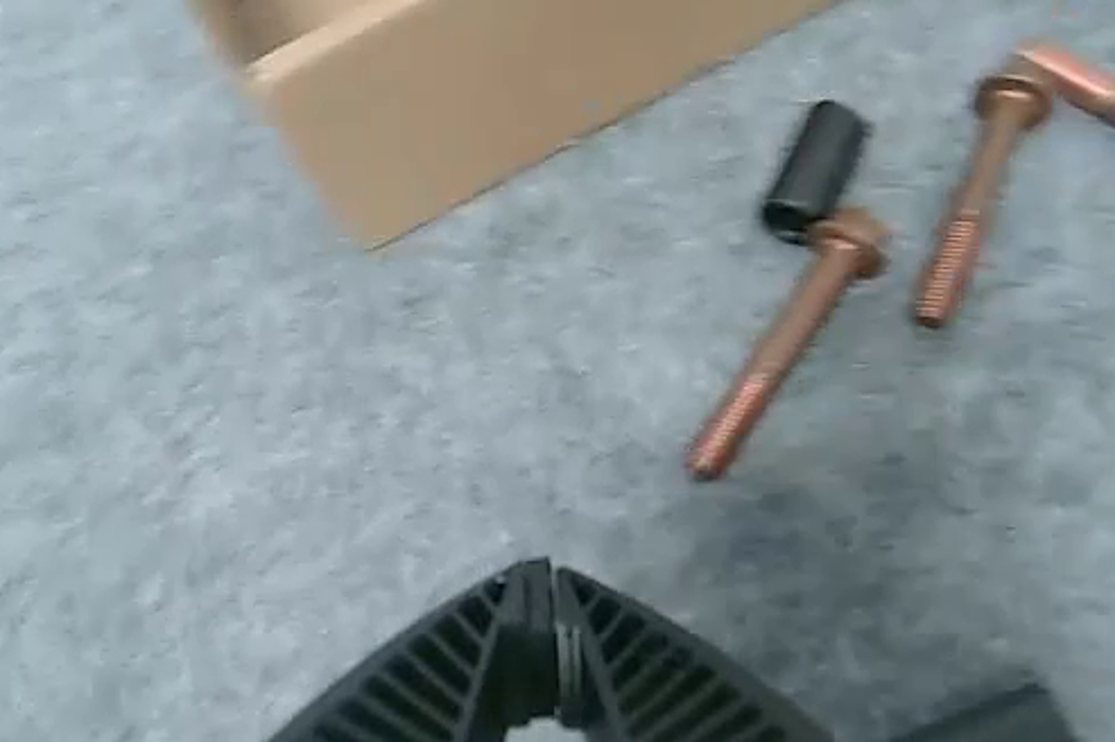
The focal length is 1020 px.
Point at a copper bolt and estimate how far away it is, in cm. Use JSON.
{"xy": [851, 240], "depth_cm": 24.5}
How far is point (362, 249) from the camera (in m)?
0.290
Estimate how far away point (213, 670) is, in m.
0.242
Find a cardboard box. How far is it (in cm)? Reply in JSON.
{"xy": [428, 30], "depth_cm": 24.0}
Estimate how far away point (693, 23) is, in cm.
27.8
